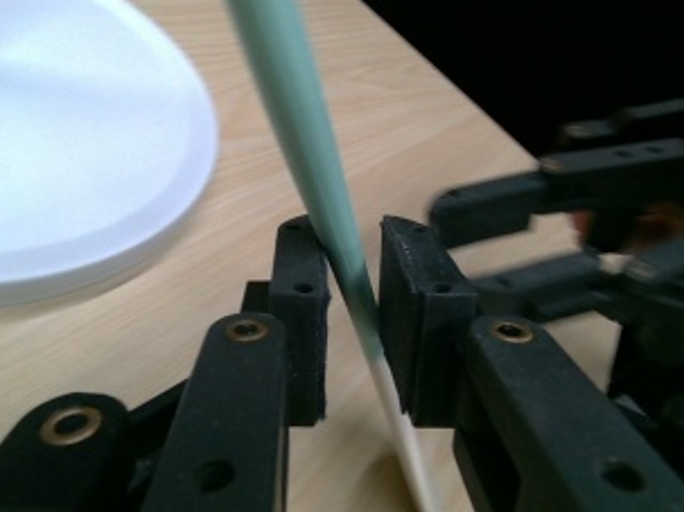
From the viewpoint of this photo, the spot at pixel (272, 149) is 0.264 m away.
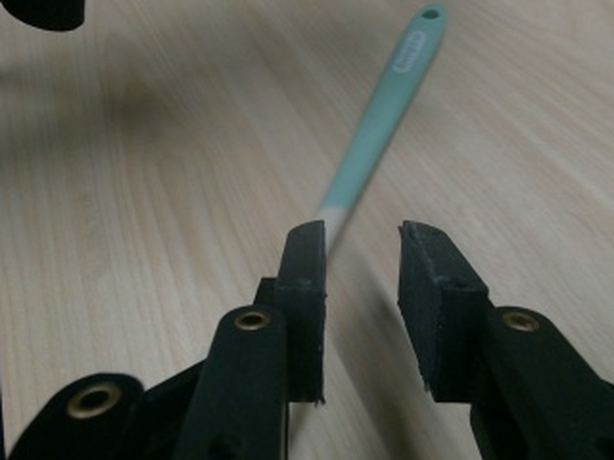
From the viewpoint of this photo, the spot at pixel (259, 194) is 0.147 m away.
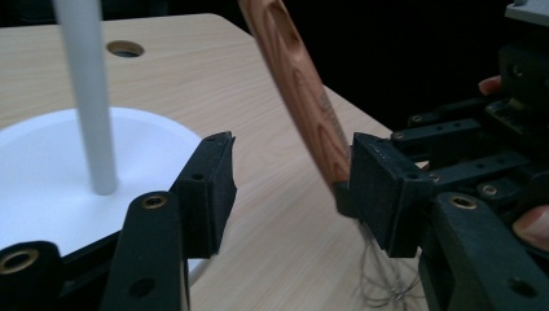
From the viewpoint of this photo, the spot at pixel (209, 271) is 0.224 m away.
